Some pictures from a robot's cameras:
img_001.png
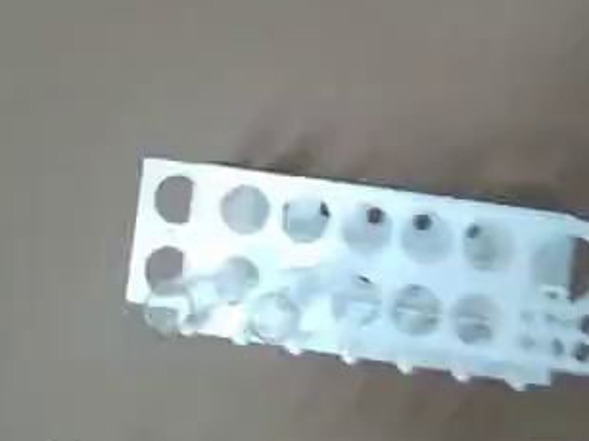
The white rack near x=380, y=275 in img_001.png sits 34.1 cm from the camera.
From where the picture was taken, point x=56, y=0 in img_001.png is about 45.9 cm away.
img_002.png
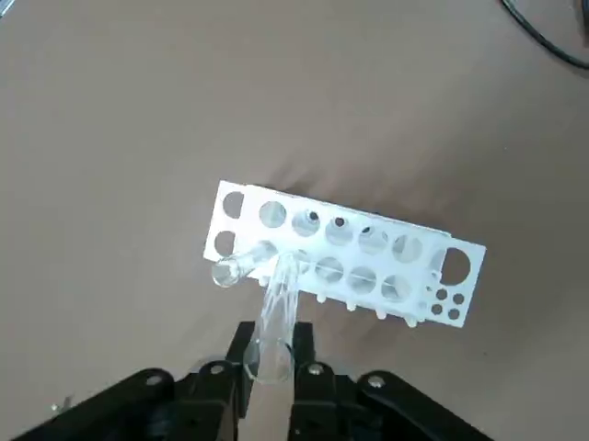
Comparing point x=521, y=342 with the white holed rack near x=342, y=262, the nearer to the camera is the white holed rack near x=342, y=262.
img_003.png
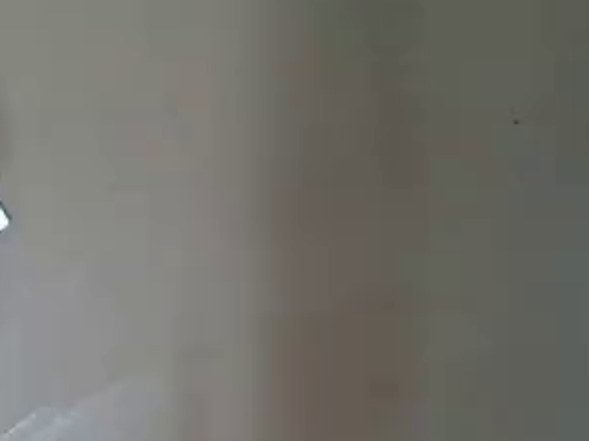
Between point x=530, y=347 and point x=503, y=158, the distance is 14.6 cm.
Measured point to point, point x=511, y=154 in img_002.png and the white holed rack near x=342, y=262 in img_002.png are 22.2 cm apart.
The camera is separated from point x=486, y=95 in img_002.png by 36.1 cm.
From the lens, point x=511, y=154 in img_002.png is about 36.3 cm away.
